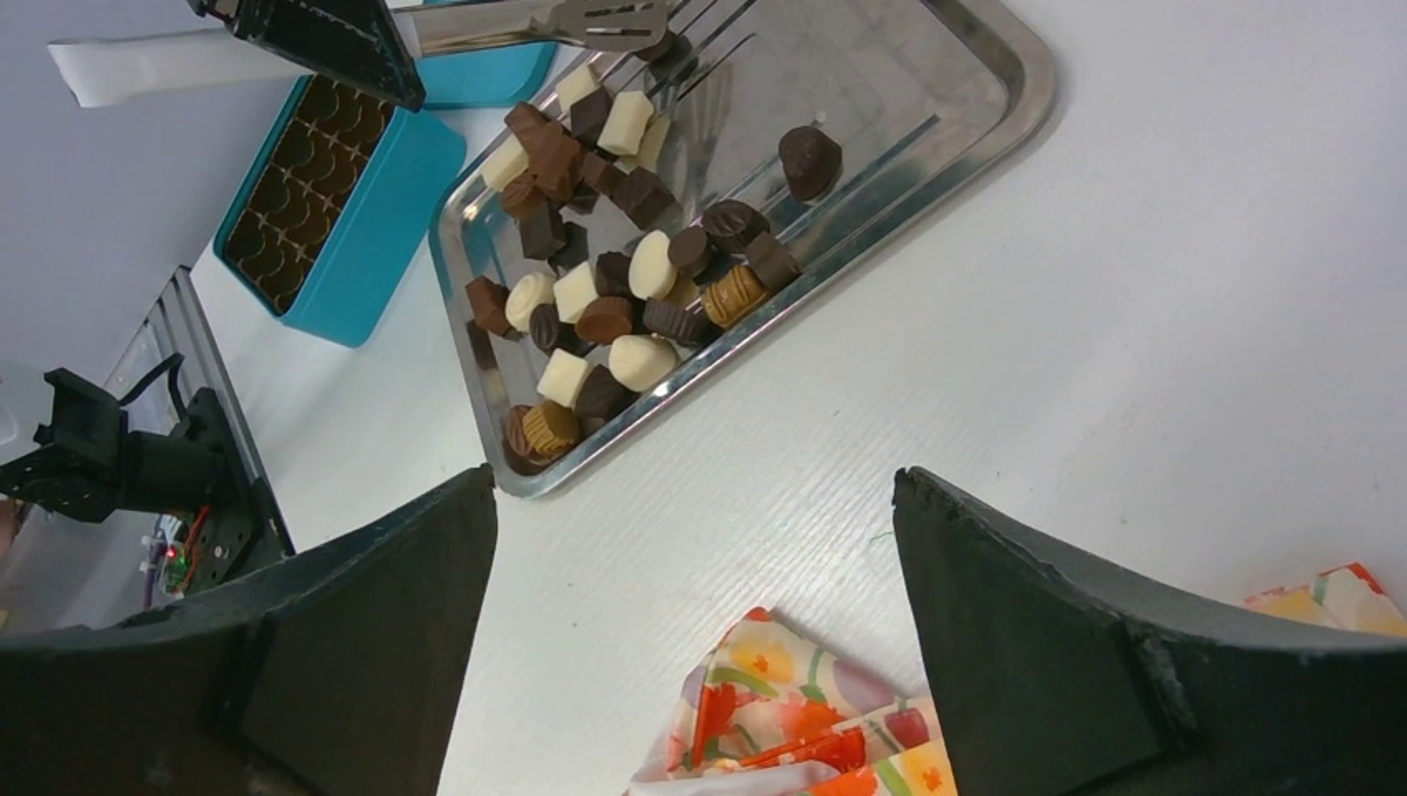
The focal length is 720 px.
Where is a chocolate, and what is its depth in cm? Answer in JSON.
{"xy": [808, 153], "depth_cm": 34.5}
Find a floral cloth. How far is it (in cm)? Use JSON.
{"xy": [783, 708], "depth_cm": 28.3}
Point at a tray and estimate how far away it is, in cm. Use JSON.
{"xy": [916, 75], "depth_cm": 34.3}
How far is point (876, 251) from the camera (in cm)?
32.8
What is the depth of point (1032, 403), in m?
0.277
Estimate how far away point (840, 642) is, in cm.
29.3
